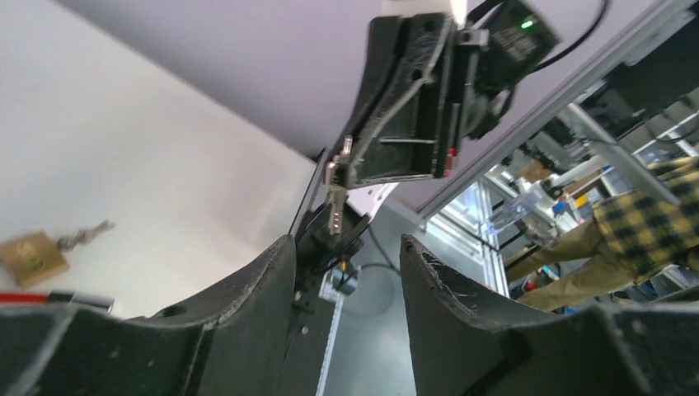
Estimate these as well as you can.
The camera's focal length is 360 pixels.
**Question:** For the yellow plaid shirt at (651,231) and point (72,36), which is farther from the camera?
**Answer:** the yellow plaid shirt at (651,231)

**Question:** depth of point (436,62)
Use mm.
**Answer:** ~218 millimeters

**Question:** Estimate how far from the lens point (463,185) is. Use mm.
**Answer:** ~829 millimeters

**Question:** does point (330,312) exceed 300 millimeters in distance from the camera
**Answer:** yes

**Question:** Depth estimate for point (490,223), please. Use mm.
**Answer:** ~1116 millimeters

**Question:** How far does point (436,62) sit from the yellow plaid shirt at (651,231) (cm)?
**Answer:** ~202.4 centimeters

